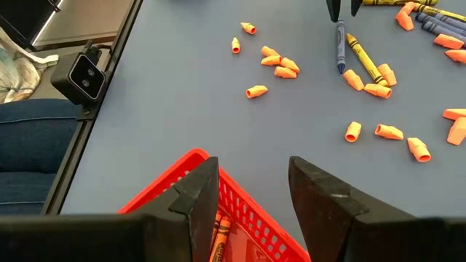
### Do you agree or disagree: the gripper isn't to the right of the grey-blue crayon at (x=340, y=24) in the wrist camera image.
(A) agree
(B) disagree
A

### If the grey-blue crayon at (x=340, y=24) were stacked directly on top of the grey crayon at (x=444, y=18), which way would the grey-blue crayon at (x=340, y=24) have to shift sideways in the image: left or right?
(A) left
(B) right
B

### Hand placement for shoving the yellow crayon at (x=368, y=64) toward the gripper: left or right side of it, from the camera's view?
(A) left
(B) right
B

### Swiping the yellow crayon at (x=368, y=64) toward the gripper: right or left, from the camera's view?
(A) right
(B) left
B

